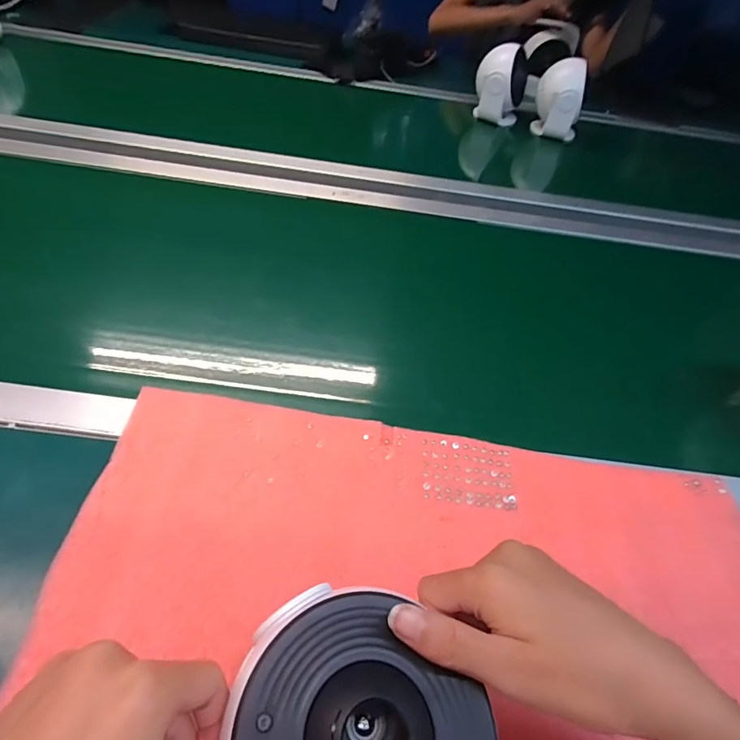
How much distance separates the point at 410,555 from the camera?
13.24 inches

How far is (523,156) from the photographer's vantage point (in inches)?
39.13

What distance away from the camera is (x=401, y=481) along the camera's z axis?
14.88 inches

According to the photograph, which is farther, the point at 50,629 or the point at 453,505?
the point at 453,505

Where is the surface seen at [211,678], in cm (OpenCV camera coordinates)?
(-6.6, 12.9, 18.9)

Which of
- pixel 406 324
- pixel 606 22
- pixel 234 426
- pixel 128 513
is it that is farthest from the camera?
pixel 606 22

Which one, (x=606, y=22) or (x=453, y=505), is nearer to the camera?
(x=453, y=505)

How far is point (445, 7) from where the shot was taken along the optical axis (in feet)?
3.931

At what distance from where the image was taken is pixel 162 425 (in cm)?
38.1

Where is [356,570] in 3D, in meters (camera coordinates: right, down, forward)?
(-0.010, 0.144, 0.326)

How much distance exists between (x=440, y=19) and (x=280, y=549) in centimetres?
140.3

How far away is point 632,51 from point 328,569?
4.921 ft

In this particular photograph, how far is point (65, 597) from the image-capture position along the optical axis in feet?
0.960

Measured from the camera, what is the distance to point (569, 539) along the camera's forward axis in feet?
1.190

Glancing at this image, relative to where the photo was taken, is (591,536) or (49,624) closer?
(49,624)

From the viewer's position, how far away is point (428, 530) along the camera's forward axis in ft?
1.152

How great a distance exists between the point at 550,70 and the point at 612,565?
974mm

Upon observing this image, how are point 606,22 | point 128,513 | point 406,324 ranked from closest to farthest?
point 128,513 < point 406,324 < point 606,22

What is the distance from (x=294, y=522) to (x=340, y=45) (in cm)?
120.5

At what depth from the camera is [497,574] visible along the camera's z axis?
21.1 centimetres

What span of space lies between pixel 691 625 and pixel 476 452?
19.2 cm

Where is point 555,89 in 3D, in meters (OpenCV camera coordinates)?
(0.366, -0.553, 0.896)

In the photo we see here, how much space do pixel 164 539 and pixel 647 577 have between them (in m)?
0.365
